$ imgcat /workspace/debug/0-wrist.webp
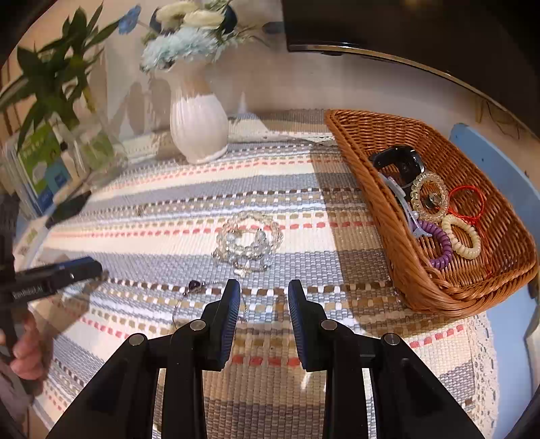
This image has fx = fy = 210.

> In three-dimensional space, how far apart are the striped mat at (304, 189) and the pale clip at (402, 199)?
about 11.6 cm
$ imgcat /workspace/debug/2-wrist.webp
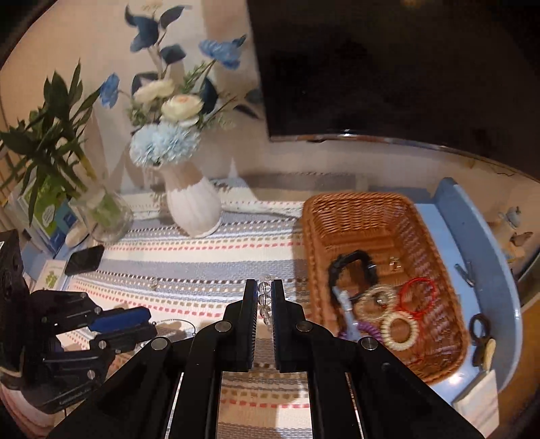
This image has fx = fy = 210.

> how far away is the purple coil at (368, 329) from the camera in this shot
about 20.6 cm
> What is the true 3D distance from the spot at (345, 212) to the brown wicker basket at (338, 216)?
about 1.5 cm
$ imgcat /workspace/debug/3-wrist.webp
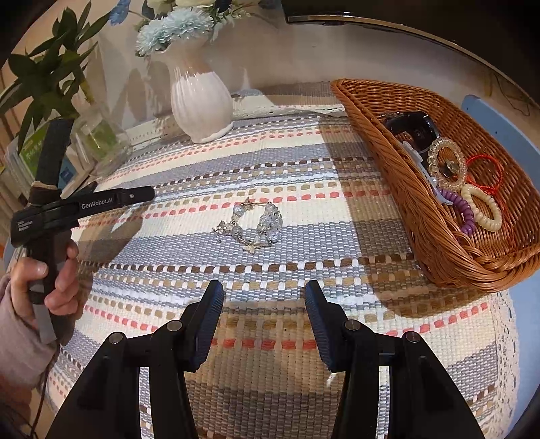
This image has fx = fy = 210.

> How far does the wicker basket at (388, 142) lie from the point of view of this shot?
about 10.9 cm
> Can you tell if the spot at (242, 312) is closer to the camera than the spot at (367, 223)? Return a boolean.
true
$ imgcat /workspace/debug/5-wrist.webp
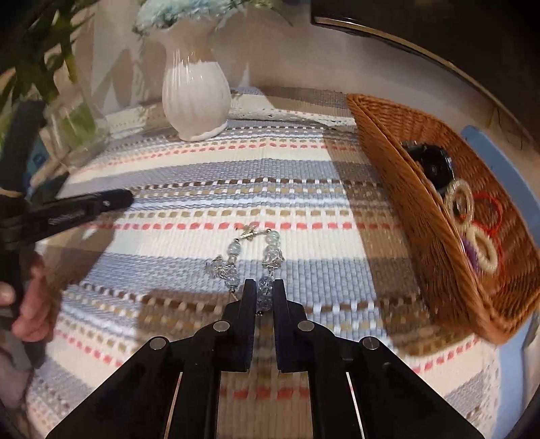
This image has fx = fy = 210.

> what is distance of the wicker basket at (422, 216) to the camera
about 11.0 cm
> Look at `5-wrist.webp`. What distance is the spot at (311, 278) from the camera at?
about 13.9 cm
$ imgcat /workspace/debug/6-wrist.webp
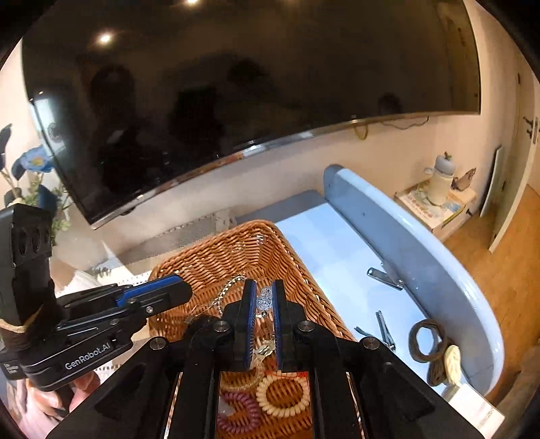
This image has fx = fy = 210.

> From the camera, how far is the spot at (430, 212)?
about 46.3 cm
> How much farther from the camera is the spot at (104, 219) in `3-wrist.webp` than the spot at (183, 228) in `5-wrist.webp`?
7.6 cm
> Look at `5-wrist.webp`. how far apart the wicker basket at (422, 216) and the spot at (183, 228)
about 18.4 cm
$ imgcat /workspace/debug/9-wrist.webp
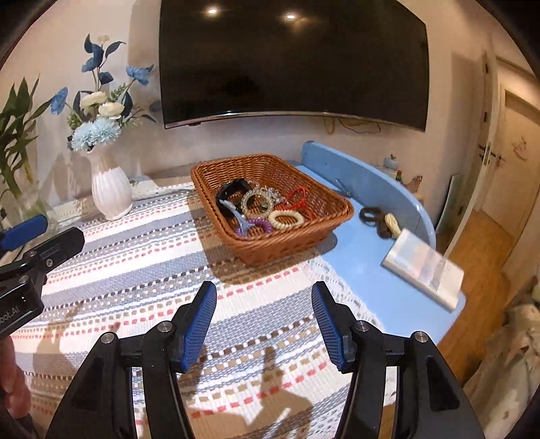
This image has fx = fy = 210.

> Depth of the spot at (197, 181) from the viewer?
about 34.8 cm
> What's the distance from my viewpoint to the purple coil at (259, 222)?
about 31.2 cm
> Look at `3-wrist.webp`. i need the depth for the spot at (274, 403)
about 9.1 cm
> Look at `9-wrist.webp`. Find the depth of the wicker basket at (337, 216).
about 25.9 cm
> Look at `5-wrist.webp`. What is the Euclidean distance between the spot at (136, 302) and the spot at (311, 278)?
about 13.1 cm
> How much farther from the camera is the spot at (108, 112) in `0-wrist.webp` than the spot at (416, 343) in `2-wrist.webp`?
16.4 cm
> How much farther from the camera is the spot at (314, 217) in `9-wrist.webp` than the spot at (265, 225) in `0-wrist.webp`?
13.0 cm
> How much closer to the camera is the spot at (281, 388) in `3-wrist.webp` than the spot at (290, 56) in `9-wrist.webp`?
24.8 cm
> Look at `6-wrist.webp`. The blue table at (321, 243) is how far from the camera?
about 31.7 cm
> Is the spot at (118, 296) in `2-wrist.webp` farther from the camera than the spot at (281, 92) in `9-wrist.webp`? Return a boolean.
false
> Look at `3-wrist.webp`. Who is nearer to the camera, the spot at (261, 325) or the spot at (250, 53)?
the spot at (261, 325)
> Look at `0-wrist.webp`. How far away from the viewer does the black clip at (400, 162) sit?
about 18.6 cm
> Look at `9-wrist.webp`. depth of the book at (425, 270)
about 23.3 cm
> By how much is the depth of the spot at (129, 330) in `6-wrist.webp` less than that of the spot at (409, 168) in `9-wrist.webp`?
79.3 cm
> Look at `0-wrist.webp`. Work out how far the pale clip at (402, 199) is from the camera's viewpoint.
about 14.8 cm
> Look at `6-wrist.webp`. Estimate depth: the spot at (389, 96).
about 22.1 cm
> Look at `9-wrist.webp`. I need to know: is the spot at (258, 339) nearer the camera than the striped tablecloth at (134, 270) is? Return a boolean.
true
